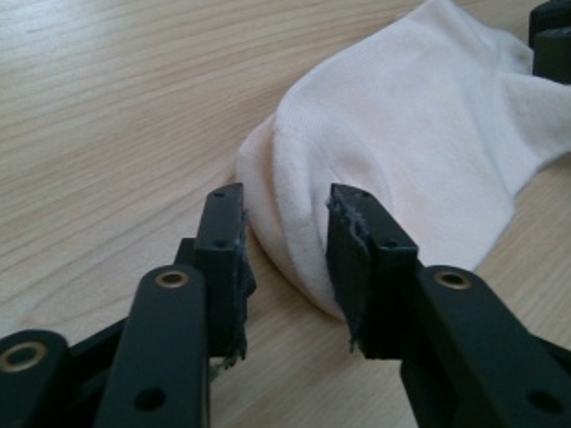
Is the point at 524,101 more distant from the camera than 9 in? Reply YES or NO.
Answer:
NO
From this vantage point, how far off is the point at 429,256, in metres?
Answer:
0.115
